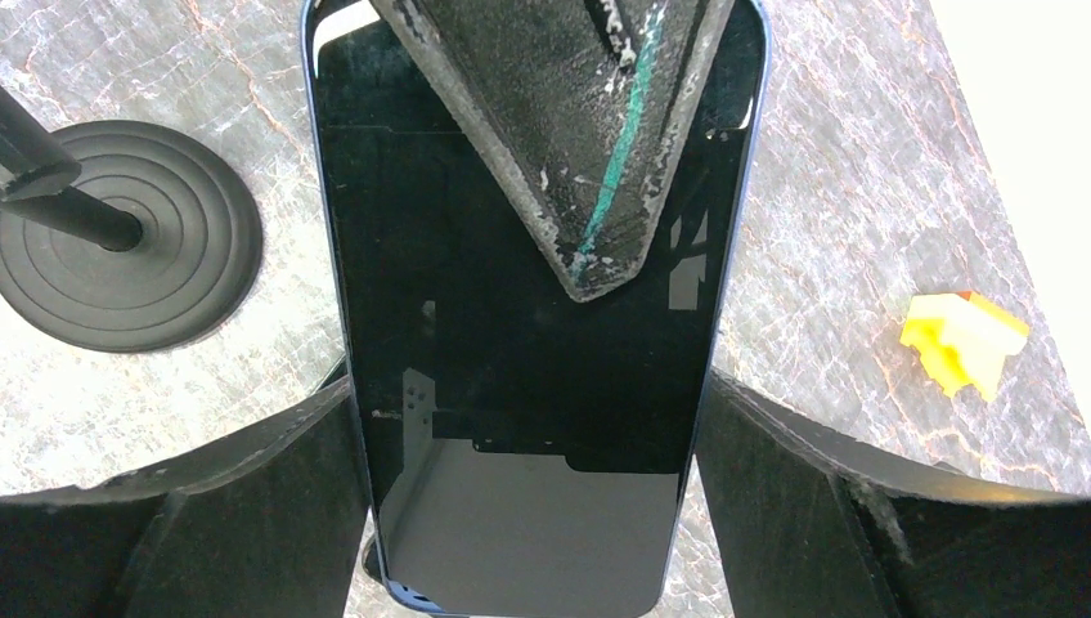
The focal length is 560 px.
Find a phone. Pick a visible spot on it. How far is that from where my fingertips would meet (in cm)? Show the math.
Where the fingertips would meet: pixel (536, 373), depth ≈ 15.0 cm
Phone: pixel (528, 389), depth ≈ 10.6 cm
Forward = object depth - fingertip depth = 10.6 - 15.0 = -4.4 cm
Right of the fingertips ≈ -0.1 cm
Down from the fingertips ≈ -0.2 cm
Distance = sqrt(forward^2 + right^2 + down^2) = sqrt((-4.4)^2 + (-0.1)^2 + (-0.2)^2) = 4.4 cm
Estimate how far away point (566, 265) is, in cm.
8.8
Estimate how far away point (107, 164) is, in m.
0.261
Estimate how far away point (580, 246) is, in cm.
8.6
